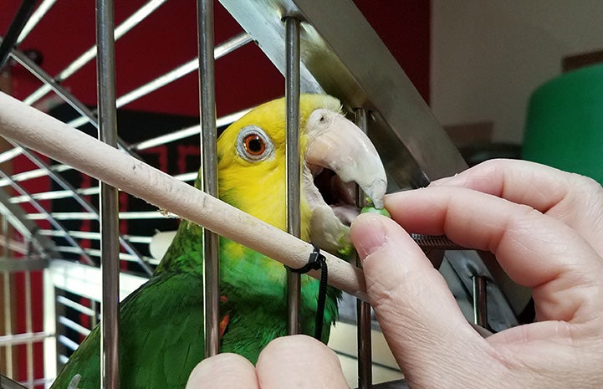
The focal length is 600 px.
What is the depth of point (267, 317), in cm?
25.3
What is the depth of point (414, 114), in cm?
25.4
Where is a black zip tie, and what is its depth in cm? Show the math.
Pixel: (321, 266)
Edges: (313, 243), (320, 339)
Size in pixels = √((320 - 313)² + (339 - 243)²) = 96 px
Real size ≈ 3.4 cm
Distance = focal length · real size / size in pixels = 600 · 3.4 / 96 = 21.2 cm
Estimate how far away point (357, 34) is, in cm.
23.6
